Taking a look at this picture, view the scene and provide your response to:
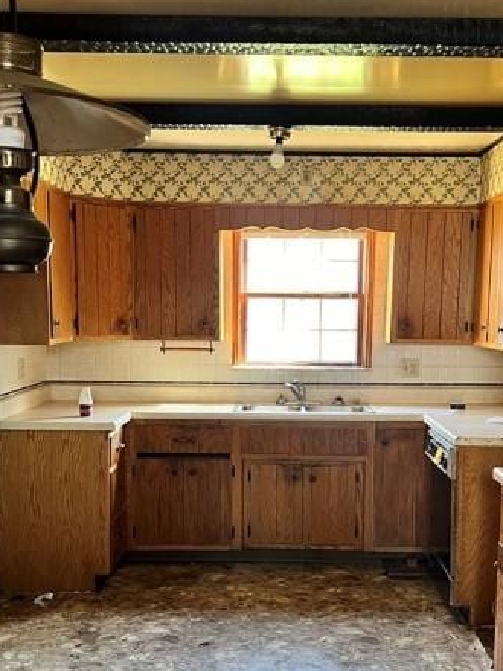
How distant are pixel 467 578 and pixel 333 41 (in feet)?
8.21

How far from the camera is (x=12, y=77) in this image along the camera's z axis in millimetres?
1190

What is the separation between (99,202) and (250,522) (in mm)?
2166

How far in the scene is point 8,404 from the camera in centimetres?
437

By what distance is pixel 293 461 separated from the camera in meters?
4.59

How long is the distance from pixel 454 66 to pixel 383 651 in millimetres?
2531

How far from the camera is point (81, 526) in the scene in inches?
162

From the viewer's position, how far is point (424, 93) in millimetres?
3570

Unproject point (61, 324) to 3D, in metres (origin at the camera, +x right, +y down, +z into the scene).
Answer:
(-1.09, -0.06, 4.49)

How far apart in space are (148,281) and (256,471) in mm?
1394

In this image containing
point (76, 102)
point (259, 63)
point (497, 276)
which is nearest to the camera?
point (76, 102)

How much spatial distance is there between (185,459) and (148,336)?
85 cm

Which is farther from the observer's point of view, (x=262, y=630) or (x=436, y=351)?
(x=436, y=351)

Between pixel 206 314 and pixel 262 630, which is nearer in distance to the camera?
pixel 262 630

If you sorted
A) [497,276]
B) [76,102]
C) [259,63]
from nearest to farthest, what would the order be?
[76,102]
[259,63]
[497,276]

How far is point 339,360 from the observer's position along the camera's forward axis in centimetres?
522

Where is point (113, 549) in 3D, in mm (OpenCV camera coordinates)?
(-780, 1211, 4259)

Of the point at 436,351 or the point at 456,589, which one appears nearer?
the point at 456,589

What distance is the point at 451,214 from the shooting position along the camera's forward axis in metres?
4.89

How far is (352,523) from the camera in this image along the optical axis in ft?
15.0

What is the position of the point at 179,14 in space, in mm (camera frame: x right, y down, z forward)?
(-239, -1062, 2701)

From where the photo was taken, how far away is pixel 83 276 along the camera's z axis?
480 centimetres

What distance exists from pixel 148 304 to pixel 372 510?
1906 millimetres
